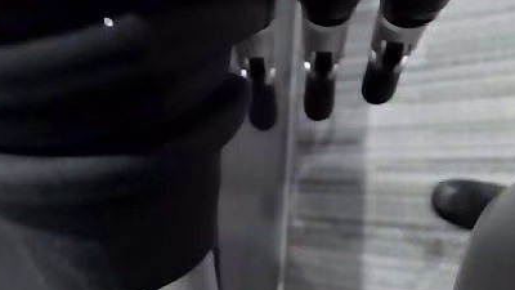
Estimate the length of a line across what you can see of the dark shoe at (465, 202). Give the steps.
Actual size ≈ 6.6 cm
Opposite edges: (461, 227), (470, 181)
Size in pixels = √((470 - 461)² + (227 - 181)²) = 47 px
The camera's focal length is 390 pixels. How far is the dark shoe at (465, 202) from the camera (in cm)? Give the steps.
Distance = focal length · actual size / size in pixels = 390 · 6.6 / 47 = 54.8 cm
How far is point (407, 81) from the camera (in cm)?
60.9
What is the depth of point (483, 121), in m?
0.547
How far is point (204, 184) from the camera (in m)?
0.072
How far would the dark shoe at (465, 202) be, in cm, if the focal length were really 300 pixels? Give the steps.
Distance = focal length · actual size / size in pixels = 300 · 6.6 / 47 = 42.1 cm
